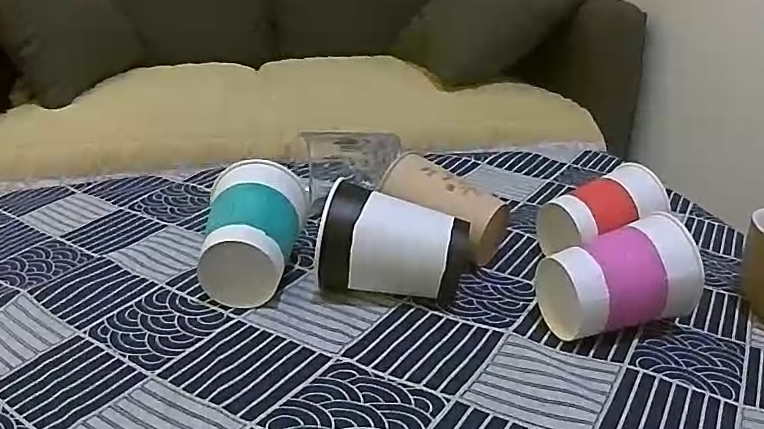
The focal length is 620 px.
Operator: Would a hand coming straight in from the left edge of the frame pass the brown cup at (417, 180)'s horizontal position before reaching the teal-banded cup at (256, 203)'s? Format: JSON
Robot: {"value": "no"}
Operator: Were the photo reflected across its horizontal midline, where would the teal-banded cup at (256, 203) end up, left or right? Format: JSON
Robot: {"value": "left"}
